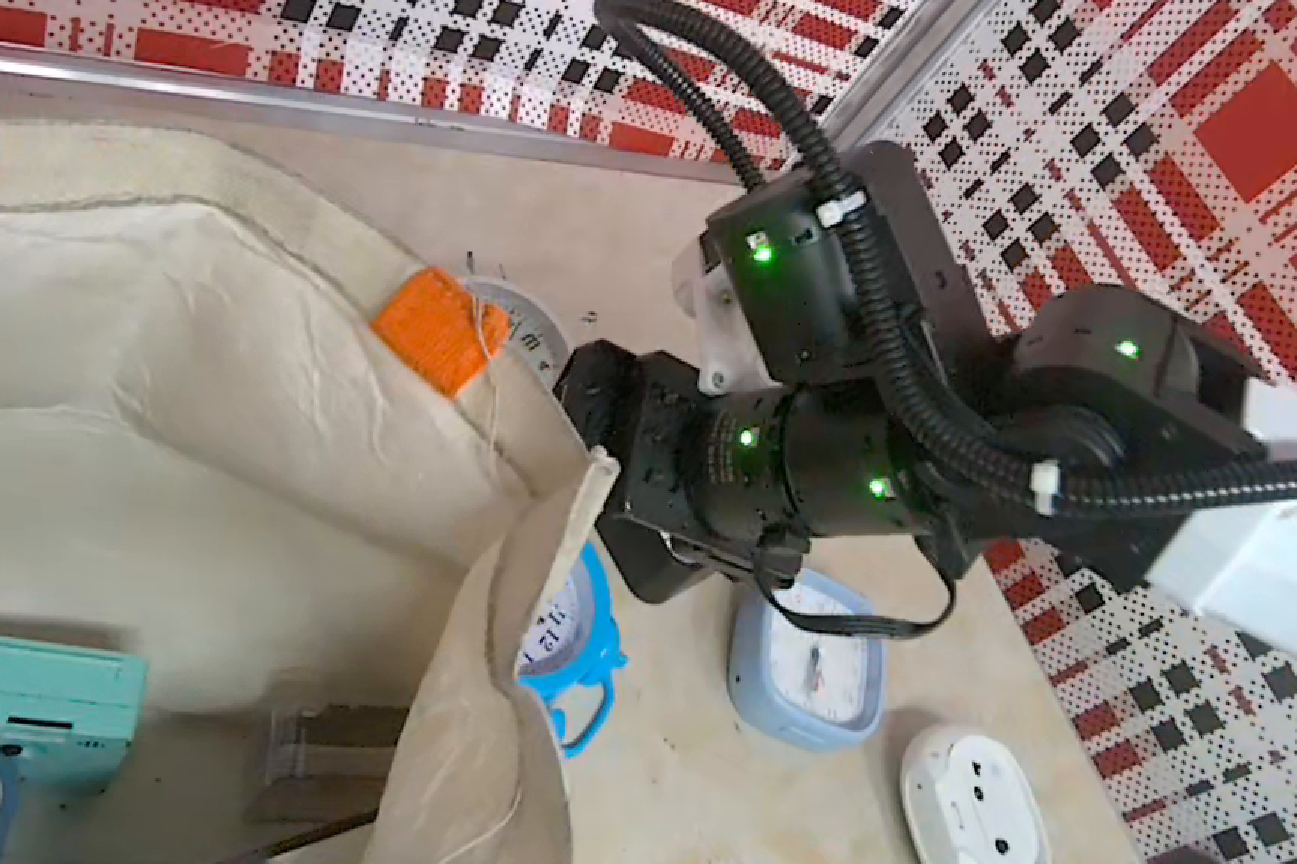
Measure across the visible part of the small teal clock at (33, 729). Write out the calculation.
Physical size ≈ 4.7 cm
Edge pixels: (18, 776), (62, 645)
Size in the image = sqrt((62 - 18)^2 + (776 - 645)^2) = 138 px
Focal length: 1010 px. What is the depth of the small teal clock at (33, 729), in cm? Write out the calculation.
Depth = focal length * physical size / size in the image = 1010 * 4.7 / 138 = 34.4 cm
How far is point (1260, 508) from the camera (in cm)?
26.8
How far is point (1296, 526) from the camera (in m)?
0.265
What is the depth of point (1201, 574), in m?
0.279
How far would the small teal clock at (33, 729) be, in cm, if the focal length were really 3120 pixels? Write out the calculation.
Depth = focal length * physical size / size in the image = 3120 * 4.7 / 138 = 106.3 cm
